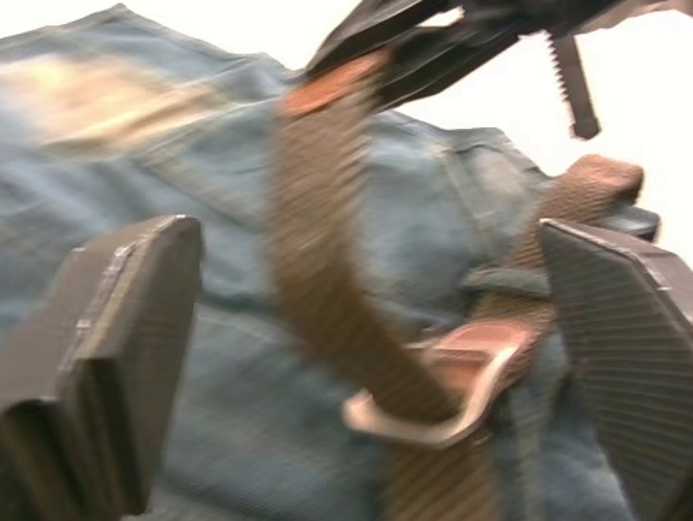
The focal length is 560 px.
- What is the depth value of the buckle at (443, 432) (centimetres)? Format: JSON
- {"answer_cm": 17.7}
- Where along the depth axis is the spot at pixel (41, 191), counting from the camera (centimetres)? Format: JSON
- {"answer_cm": 27.6}
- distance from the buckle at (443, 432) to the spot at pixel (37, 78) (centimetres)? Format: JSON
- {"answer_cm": 38.1}
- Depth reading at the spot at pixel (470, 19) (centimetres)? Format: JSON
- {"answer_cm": 17.4}
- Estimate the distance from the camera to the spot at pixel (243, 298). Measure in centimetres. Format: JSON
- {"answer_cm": 24.4}
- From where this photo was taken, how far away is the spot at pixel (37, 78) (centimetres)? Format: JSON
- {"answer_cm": 38.9}
